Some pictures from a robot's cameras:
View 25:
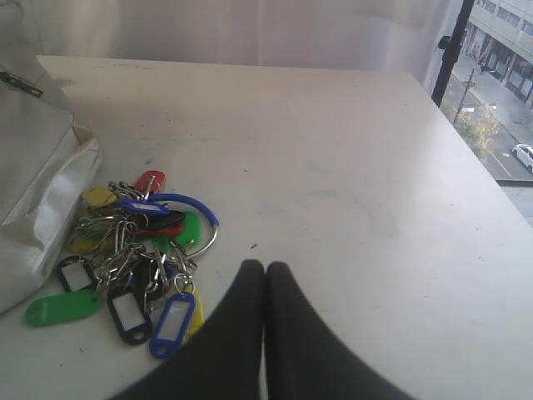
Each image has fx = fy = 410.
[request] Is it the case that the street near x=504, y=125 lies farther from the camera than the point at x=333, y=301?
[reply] yes
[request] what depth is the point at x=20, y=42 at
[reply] Seen from the camera, the point at x=20, y=42 lies at a depth of 42.3 cm.
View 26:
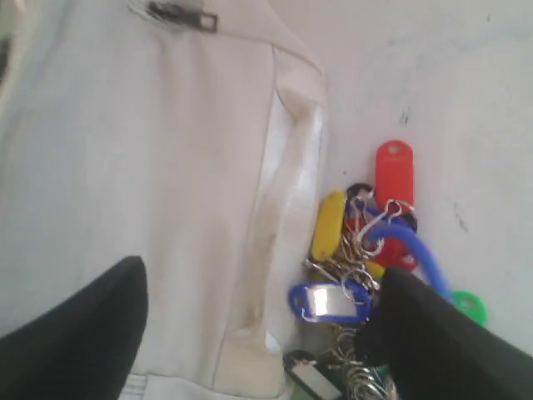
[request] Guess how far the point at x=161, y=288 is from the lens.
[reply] The distance from the camera to the point at x=161, y=288 comes out to 22.1 cm.
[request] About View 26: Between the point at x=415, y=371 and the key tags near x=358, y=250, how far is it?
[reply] The distance from the key tags near x=358, y=250 to the point at x=415, y=371 is 13.0 cm.
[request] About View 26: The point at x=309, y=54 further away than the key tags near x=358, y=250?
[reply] yes
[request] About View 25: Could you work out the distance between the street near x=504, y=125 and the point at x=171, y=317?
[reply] Measured in 3D, the distance from the street near x=504, y=125 to the point at x=171, y=317 is 223.7 cm.
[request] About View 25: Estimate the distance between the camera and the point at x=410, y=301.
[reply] The z-distance from the camera to the point at x=410, y=301 is 31.6 cm.
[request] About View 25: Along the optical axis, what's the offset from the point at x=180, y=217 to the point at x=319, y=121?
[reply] From the camera, the point at x=319, y=121 is more distant than the point at x=180, y=217 by 19.3 cm.
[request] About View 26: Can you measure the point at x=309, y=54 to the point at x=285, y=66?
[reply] Taking depth into account, the point at x=309, y=54 and the point at x=285, y=66 are 3.8 cm apart.
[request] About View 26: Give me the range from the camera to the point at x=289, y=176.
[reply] Seen from the camera, the point at x=289, y=176 lies at a depth of 24.0 cm.
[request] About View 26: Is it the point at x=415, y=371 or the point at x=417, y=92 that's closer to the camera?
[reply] Between the point at x=417, y=92 and the point at x=415, y=371, the nearer to the camera turns out to be the point at x=415, y=371.
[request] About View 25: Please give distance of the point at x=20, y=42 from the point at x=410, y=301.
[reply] The actual distance between the point at x=20, y=42 and the point at x=410, y=301 is close to 44.4 cm.
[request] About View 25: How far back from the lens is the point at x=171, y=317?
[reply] The estimated depth of the point at x=171, y=317 from the camera is 29.0 cm.
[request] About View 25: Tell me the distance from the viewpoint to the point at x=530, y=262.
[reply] The depth of the point at x=530, y=262 is 35.6 cm.
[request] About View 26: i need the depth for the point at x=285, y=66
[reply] The point at x=285, y=66 is at a depth of 26.0 cm.
